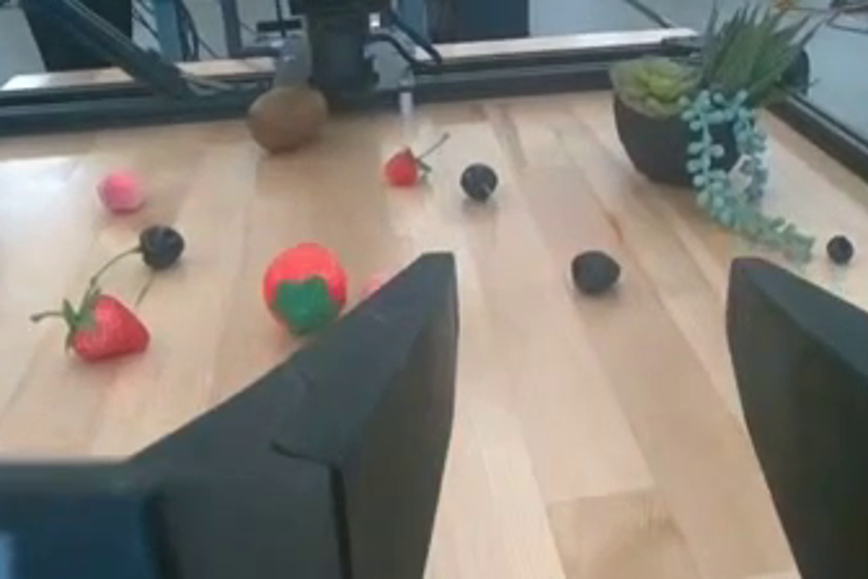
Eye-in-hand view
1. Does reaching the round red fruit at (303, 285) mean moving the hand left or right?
My answer: left.
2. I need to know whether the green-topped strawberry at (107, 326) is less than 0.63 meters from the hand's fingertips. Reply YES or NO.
YES.
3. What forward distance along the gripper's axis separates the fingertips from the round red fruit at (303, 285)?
27.3 centimeters or so.
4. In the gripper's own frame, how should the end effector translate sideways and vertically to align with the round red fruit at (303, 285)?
Move the gripper 10.8 centimeters left and 14.3 centimeters down.
